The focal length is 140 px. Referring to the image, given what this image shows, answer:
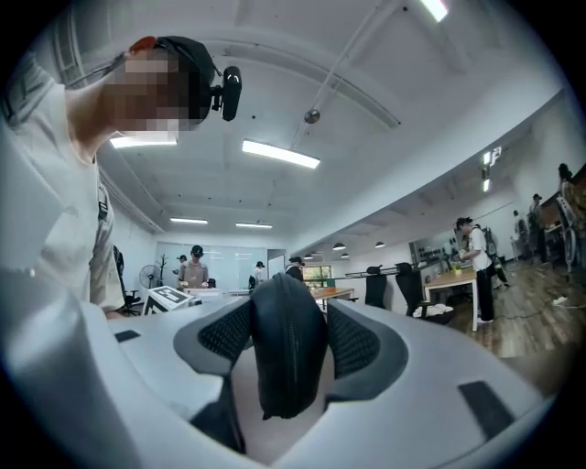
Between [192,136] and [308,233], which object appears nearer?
[192,136]

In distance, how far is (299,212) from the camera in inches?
213.33

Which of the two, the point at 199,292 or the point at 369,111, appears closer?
the point at 199,292

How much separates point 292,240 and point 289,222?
0.899m

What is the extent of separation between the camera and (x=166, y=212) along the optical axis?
4296 millimetres

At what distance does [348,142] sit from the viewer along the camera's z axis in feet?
7.981

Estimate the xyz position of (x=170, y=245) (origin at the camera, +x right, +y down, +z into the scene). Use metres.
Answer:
(-4.277, 0.546, 3.996)

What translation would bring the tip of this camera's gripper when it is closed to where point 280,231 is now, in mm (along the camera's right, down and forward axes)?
(-435, 12, 5958)

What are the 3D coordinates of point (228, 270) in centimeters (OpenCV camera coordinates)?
(-233.6, 153.9, 481.5)

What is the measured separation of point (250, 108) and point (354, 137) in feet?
6.609

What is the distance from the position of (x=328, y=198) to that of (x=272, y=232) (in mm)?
3005

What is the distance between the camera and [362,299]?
2.331 m

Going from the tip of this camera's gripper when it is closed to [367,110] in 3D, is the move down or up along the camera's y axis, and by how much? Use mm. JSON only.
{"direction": "up", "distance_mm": 1955}

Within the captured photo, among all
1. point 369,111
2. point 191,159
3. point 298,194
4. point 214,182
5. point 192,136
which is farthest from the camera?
point 298,194

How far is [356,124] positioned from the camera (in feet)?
6.576

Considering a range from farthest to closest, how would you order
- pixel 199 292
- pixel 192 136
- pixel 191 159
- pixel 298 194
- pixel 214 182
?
1. pixel 298 194
2. pixel 214 182
3. pixel 191 159
4. pixel 192 136
5. pixel 199 292

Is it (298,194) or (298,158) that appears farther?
(298,194)

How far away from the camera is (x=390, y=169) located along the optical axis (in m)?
2.034

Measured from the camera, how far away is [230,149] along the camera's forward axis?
8.443 feet

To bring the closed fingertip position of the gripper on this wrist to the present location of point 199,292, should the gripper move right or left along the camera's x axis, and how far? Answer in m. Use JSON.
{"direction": "left", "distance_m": 1.053}

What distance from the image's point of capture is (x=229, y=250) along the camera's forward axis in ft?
16.526

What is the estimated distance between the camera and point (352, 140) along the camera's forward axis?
2.376 metres

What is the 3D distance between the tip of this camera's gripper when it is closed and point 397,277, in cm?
200.1

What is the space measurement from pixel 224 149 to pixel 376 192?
3225 mm

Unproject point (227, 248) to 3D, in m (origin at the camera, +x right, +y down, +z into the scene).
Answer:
(-2.437, 0.732, 5.031)

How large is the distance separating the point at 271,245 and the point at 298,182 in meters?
2.966

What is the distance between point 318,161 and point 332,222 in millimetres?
1902
